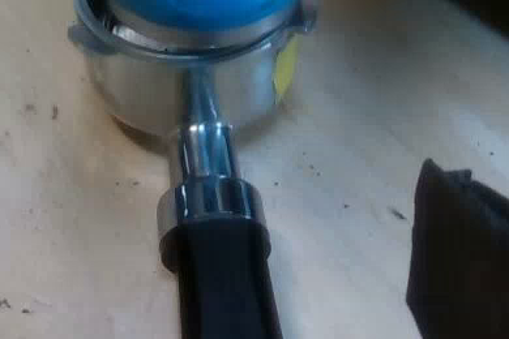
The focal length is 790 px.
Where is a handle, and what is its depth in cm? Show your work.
Position in the image: (218, 257)
Edges: (180, 307), (272, 293)
Apparent span = sqrt((272 - 180)^2 + (307 - 293)^2) = 93 px
True span: about 2.0 cm
Depth = focal length * true span / apparent span = 790 * 2.0 / 93 = 17.0 cm
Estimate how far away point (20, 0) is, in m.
0.253
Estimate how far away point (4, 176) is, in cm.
21.3
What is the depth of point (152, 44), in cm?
19.0
